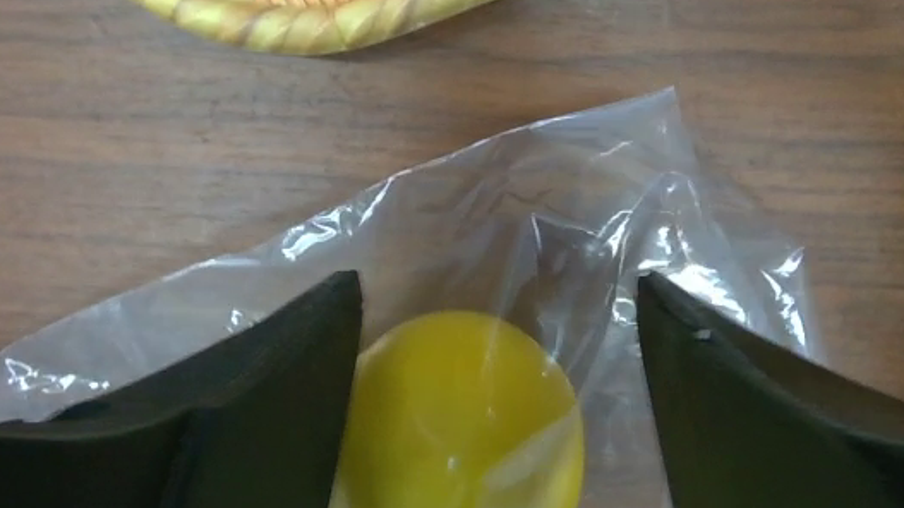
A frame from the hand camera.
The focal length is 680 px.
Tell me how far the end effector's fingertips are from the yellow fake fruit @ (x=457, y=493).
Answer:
The yellow fake fruit @ (x=457, y=493) lies roughly 4.3 centimetres from the fingertips.
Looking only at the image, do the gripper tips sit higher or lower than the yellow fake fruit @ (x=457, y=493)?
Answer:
The gripper tips are higher in the image.
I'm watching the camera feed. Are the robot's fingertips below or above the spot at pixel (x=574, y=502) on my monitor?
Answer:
The robot's fingertips appear above the spot at pixel (x=574, y=502) in the camera image.
